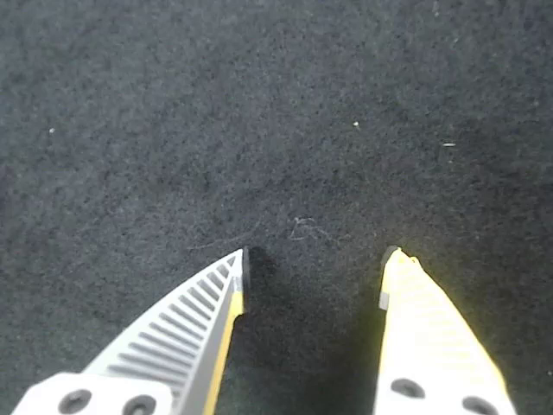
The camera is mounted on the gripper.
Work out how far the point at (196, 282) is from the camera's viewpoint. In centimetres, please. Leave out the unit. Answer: 11.1
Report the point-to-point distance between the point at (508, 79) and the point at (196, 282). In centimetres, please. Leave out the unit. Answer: 13.1
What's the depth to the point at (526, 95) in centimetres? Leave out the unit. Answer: 14.4
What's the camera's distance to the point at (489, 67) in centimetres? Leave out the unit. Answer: 14.4
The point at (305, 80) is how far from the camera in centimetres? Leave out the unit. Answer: 14.9
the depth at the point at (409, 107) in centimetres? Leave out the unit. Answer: 14.7
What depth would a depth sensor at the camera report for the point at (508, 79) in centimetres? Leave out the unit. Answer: 14.4
